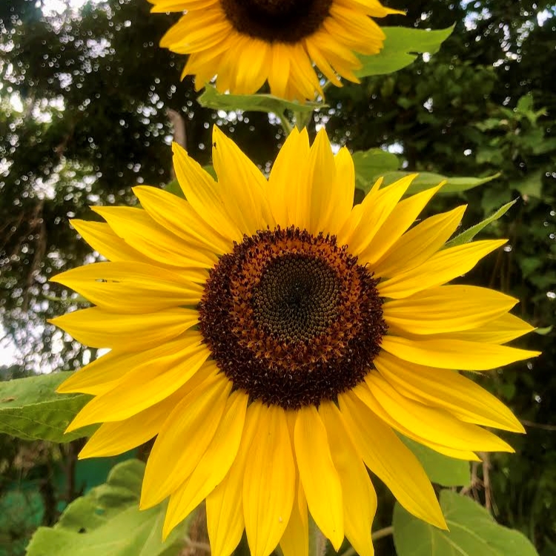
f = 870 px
Measured from the camera, the yellow petal at (x=454, y=353) is 35.6cm away.
The depth of the sunflower center disc at (x=292, y=318) is 38.8cm.
The distance between the lens and the green leaf at (x=252, y=102) is 45.5cm.
The image puts pixel (x=398, y=331) at a depth of 37.6cm.
Seen from the camera, pixel (x=133, y=426) lies at a depth of 35.9cm.
Going straight from pixel (x=133, y=426) to the yellow petal at (x=454, y=353) covers 13.4cm.
Pixel (x=383, y=278) lies at roughly 38.5cm from the camera.
A straight line from the sunflower center disc at (x=292, y=318) to the green leaf at (x=252, y=102) would be 13.0cm long.
